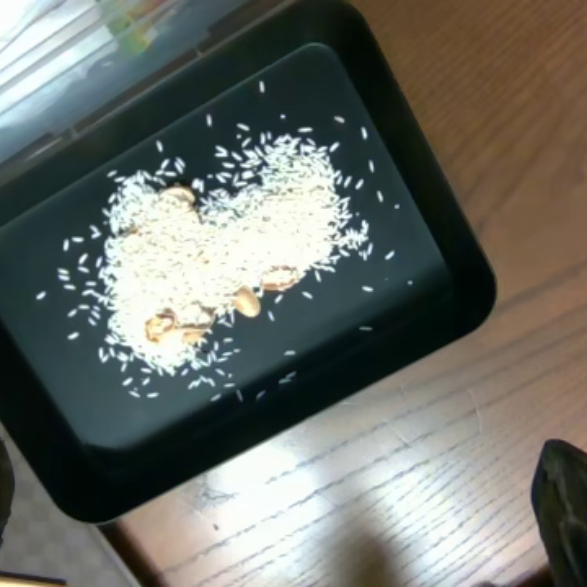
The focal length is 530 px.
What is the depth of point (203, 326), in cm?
31.4
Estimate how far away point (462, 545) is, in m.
0.339
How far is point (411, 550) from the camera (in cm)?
34.0
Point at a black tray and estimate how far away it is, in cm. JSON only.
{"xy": [113, 445], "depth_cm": 33.2}
